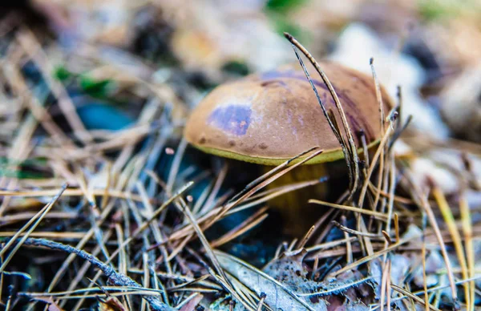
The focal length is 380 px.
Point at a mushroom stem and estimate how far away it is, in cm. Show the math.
Position in the image: (299, 199)
Edges: (289, 235), (309, 165)
Apparent size = √((309 − 289)² + (235 − 165)²) = 73 px
Actual size ≈ 2.4 cm
Depth = focal length × actual size / apparent size = 380 × 2.4 / 73 = 12.5 cm
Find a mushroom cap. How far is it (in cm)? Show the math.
Position in the image: (285, 115)
Edges: (184, 130), (391, 99)
Apparent size = √((391 − 184)² + (130 − 99)²) = 209 px
Actual size ≈ 5.9 cm
Depth = focal length × actual size / apparent size = 380 × 5.9 / 209 = 10.7 cm
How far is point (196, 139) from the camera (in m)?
0.11
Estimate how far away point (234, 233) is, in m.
0.12
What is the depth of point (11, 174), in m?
0.13
